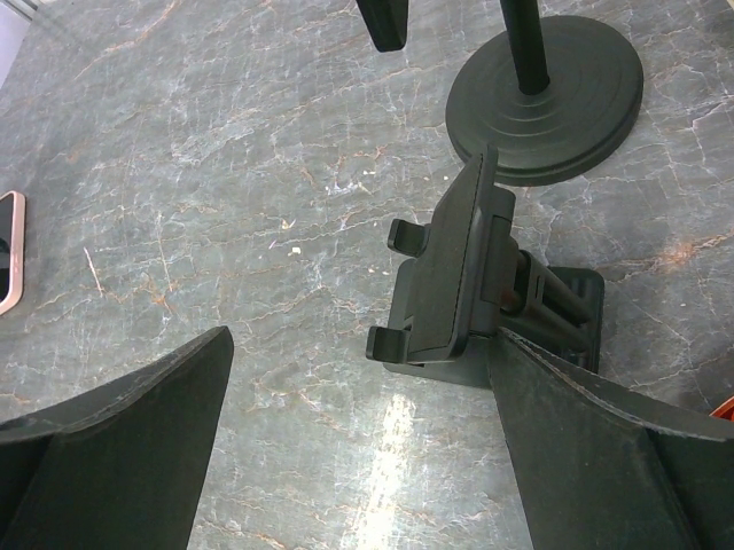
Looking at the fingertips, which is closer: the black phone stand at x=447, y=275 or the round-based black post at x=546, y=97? black phone stand
